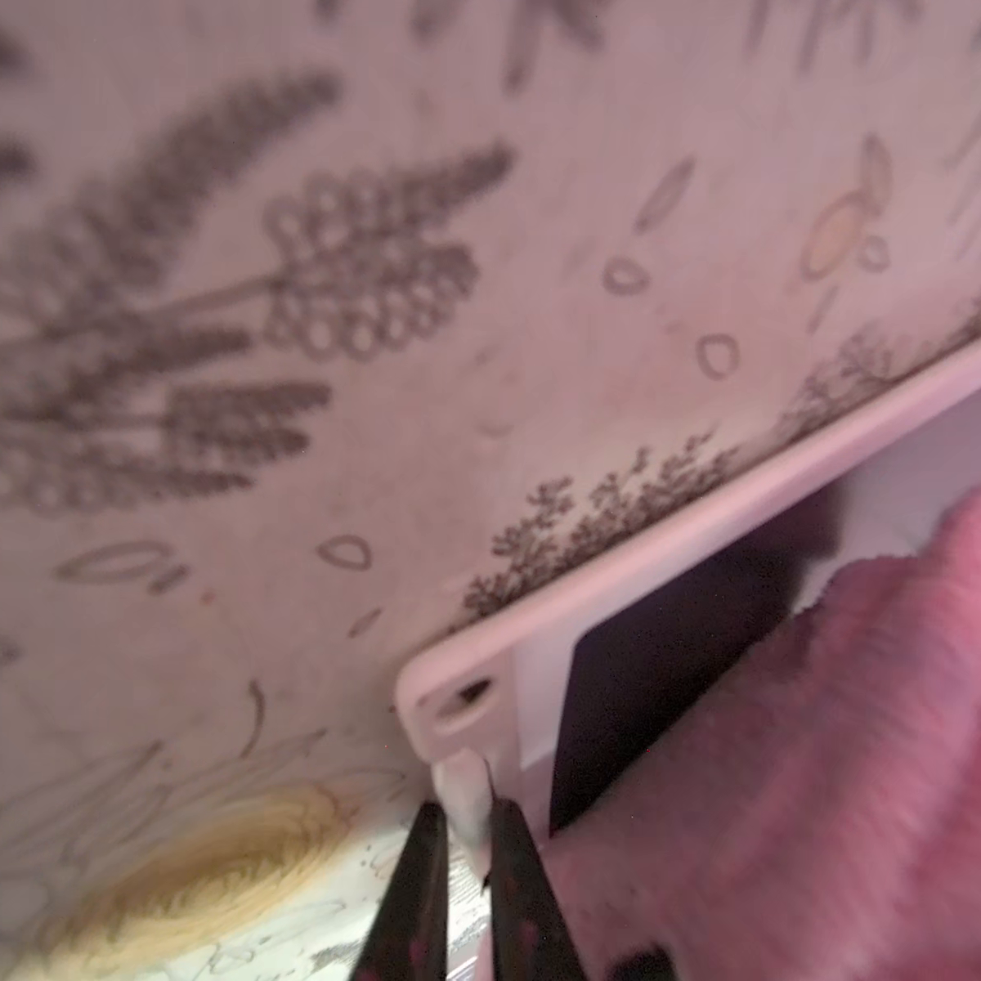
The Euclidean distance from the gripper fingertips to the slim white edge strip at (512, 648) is 1.8 inches.
